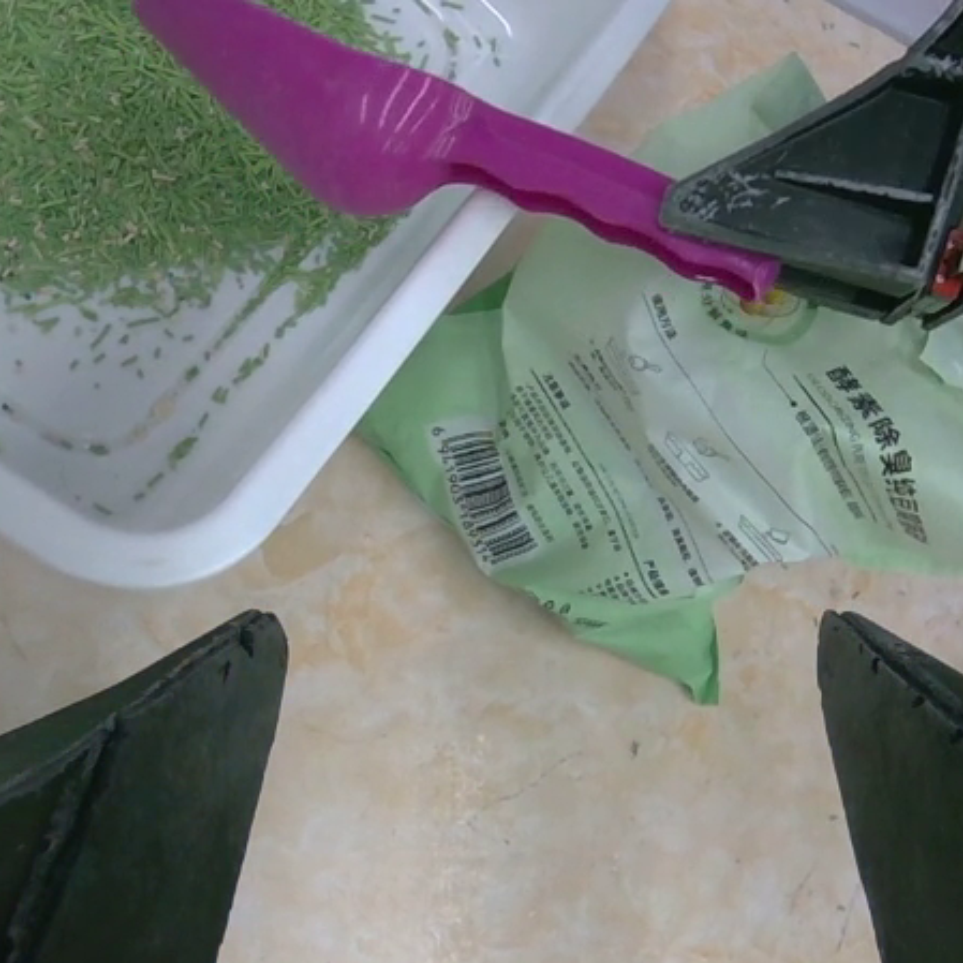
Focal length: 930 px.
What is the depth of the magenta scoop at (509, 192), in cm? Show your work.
Physical size ~ 20.2 cm
Edge pixels: (175, 57), (761, 295)
Size in the image = sqrt((761 - 175)**2 + (295 - 57)**2) = 632 px
Distance = focal length * physical size / size in the image = 930 * 20.2 / 632 = 29.7 cm
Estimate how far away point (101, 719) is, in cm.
9.7
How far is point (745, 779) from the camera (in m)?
0.505
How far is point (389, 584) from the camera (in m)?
0.432
